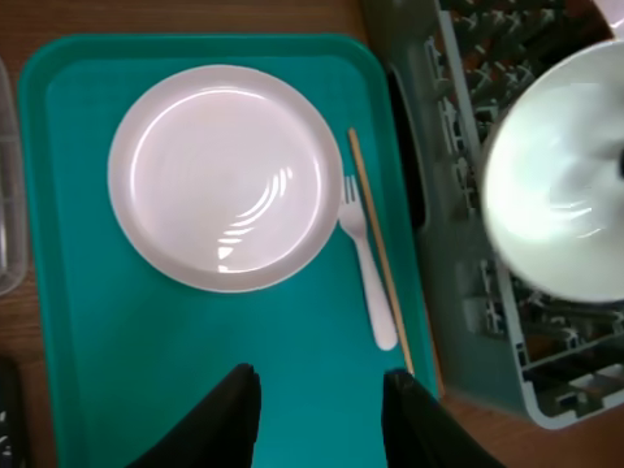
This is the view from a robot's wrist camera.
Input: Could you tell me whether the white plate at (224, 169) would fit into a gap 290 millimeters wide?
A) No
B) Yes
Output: B
